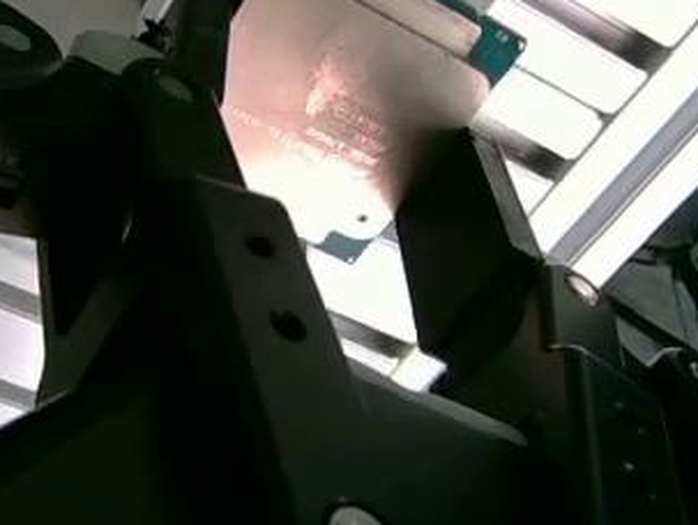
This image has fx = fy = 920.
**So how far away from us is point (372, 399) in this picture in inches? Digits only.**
3.4

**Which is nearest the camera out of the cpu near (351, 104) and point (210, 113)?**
point (210, 113)

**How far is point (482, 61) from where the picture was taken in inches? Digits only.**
5.7

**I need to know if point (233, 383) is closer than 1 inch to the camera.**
no

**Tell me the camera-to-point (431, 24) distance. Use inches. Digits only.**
5.6

